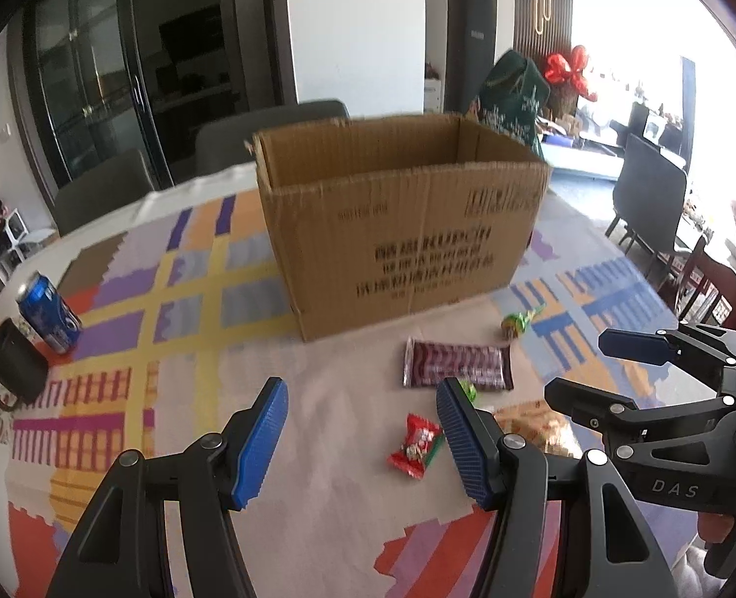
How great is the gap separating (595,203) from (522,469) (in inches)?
110.93

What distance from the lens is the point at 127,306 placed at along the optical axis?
11.88 inches

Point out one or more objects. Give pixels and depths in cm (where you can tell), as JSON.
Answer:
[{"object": "purple striped wrapper", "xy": [457, 364], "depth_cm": 24.0}, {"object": "blue can", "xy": [48, 310]}, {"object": "black mug", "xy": [14, 370]}, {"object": "open cardboard box", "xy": [400, 227], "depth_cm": 20.1}, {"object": "patterned tablecloth", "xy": [168, 315], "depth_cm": 29.1}, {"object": "small red candy", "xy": [414, 445], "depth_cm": 18.9}]

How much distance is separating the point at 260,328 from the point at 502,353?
227 mm

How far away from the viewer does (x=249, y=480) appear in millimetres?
65

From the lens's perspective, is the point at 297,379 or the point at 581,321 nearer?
the point at 297,379

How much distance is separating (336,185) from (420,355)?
156 millimetres

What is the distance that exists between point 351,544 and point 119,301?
0.398 m

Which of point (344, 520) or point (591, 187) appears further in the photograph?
point (591, 187)

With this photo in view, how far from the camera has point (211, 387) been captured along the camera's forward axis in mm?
233

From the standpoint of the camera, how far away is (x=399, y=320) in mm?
282

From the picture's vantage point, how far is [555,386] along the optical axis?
126 millimetres

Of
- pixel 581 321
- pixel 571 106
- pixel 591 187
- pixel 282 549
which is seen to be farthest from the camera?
pixel 591 187

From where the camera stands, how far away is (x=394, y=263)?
22.5 centimetres

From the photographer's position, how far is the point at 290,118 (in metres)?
0.582

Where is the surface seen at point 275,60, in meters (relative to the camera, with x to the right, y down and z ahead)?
(-0.385, -1.021, 0.948)

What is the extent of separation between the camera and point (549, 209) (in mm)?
431

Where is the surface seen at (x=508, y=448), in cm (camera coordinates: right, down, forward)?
(3.8, 4.0, 6.8)
